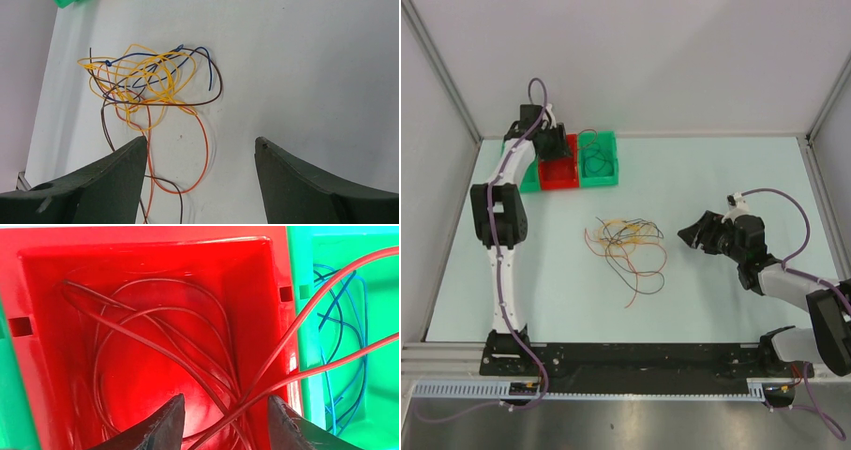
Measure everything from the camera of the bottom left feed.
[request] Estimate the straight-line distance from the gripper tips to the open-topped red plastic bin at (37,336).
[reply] around 0.088 m
